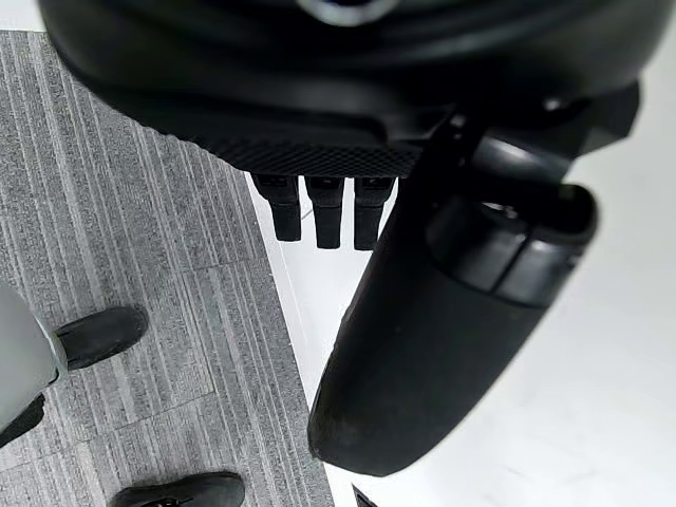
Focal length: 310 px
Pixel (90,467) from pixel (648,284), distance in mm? 698
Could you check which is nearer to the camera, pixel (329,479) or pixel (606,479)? pixel (606,479)
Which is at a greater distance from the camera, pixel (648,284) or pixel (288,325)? pixel (288,325)
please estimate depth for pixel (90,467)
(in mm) 478
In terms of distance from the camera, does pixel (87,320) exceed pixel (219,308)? no
